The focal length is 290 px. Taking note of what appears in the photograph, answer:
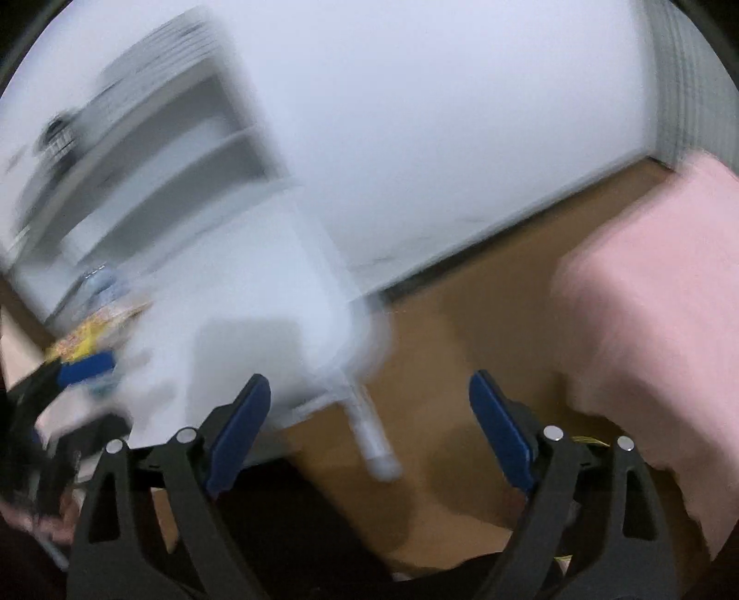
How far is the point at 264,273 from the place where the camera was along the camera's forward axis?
26.8cm

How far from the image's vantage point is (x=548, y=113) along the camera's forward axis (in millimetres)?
788

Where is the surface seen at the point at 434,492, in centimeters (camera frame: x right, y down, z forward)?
(15.9, 48.0, 59.4)

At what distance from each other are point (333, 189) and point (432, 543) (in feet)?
3.152

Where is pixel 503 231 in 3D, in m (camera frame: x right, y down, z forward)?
(0.567, -0.310, 1.104)

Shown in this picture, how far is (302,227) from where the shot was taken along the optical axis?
1.004 feet

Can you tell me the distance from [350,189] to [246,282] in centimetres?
56.1

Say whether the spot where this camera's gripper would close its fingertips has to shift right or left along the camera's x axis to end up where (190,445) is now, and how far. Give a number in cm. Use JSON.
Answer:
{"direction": "left", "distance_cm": 5.0}

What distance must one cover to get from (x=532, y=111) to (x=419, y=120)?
1.758 ft

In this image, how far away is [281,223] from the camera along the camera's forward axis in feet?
1.101

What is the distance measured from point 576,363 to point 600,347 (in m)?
0.087

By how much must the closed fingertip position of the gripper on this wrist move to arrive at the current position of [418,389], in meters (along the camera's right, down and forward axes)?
(0.139, 0.218, 0.682)

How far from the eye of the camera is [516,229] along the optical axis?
112.9cm

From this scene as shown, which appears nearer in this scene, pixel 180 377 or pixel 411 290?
pixel 180 377

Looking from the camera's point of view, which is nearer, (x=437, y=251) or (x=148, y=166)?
(x=148, y=166)

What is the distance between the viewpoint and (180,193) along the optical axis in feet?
1.726

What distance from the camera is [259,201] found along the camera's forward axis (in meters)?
0.435

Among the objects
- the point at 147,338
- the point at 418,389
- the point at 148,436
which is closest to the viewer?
the point at 148,436

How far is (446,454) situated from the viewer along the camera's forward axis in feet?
2.144

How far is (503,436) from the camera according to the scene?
76 millimetres

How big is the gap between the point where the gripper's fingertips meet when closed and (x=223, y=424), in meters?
0.074

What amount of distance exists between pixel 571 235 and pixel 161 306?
141.7 centimetres

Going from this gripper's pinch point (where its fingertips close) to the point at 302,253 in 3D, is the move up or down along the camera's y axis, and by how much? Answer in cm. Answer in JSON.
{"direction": "up", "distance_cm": 8.5}

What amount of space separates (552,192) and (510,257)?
45.8 cm

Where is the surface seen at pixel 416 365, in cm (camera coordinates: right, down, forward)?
(14.1, 19.2, 86.7)

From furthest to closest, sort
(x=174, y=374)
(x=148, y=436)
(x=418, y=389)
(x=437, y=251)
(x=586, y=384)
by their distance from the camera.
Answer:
(x=437, y=251), (x=418, y=389), (x=586, y=384), (x=174, y=374), (x=148, y=436)

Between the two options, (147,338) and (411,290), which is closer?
(147,338)
